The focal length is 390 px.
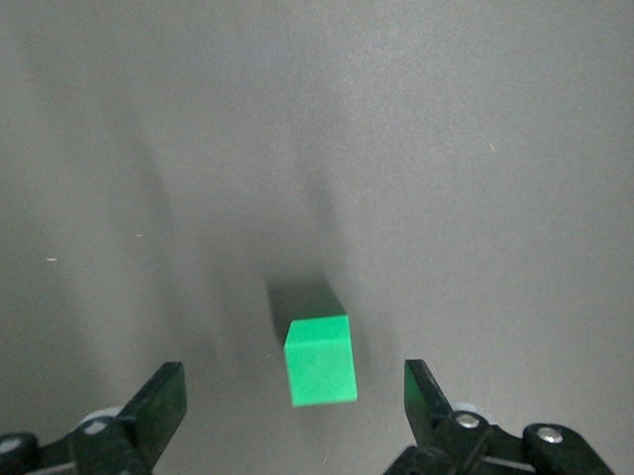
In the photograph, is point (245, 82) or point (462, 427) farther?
point (245, 82)

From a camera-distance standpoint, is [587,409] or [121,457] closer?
[121,457]

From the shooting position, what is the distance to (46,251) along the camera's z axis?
0.761 feet

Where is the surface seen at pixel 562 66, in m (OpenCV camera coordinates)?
(0.133, -0.096, 0.208)

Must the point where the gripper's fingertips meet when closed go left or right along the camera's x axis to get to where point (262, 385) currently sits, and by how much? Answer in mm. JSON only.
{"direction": "left", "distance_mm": 27}

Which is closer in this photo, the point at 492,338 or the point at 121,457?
the point at 121,457

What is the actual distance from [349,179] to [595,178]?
14.1cm

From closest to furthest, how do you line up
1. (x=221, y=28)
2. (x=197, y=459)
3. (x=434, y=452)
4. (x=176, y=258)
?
(x=434, y=452) < (x=221, y=28) < (x=176, y=258) < (x=197, y=459)

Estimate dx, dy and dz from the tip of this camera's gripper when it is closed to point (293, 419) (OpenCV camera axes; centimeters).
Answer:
(-0.7, 5.2, 8.2)

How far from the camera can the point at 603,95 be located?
0.21 m

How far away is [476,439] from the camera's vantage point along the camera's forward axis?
0.319ft

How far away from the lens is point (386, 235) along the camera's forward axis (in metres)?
0.23

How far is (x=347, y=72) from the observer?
0.21 metres

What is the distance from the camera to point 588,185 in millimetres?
218

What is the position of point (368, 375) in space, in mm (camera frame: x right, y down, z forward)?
(30, 84, 241)

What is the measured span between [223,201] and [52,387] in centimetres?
16.7

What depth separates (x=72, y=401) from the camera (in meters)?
0.25

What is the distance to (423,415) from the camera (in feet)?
0.40

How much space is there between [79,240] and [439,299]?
0.22m

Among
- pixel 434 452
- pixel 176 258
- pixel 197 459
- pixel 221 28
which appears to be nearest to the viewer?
pixel 434 452

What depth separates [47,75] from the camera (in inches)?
8.48

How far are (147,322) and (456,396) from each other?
20.0 cm

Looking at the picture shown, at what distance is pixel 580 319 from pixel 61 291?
1.045 ft

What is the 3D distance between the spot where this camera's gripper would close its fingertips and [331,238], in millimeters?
91

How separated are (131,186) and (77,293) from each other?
3.01 inches

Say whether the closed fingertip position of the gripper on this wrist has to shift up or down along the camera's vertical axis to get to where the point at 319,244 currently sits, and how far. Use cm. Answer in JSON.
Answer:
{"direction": "up", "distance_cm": 6.0}

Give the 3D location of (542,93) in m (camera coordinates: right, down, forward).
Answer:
(0.123, -0.082, 0.211)
